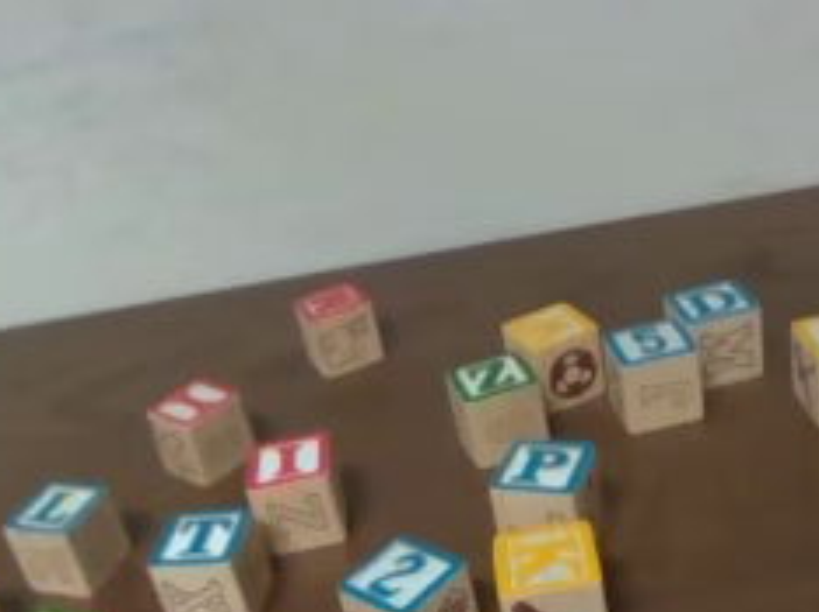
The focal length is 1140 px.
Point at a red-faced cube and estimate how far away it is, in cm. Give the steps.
Position in the image: (295, 494)
Endpoints: (283, 443), (304, 546)
Size in the image = √((304 − 283)² + (546 − 443)²) = 105 px
True size ≈ 3.8 cm
Depth = focal length × true size / size in the image = 1140 × 3.8 / 105 = 41.3 cm
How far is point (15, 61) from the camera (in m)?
0.583
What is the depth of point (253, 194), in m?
0.614
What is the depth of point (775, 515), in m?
0.378
